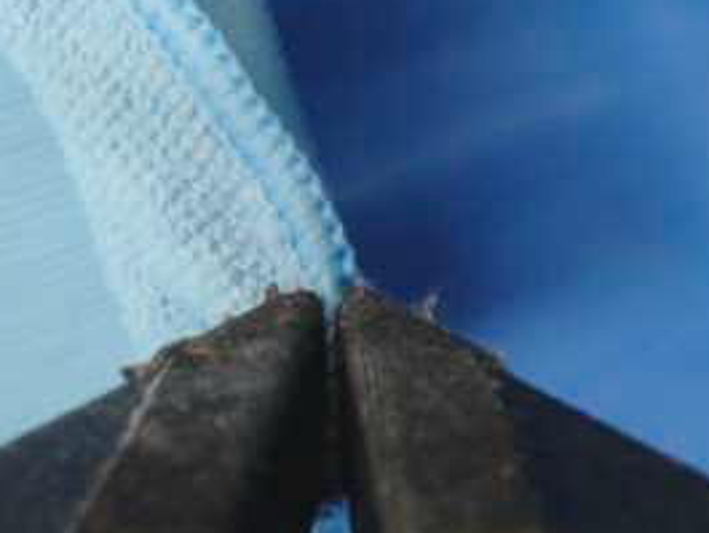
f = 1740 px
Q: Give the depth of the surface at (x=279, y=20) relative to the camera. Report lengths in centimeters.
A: About 23.6 centimeters
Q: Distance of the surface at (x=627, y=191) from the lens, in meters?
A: About 0.237 meters
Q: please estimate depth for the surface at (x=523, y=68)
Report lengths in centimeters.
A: About 23.8 centimeters
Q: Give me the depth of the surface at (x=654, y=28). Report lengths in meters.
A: About 0.241 meters
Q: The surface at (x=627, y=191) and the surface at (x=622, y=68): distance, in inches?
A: About 0.7 inches
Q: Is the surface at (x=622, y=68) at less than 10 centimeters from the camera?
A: No
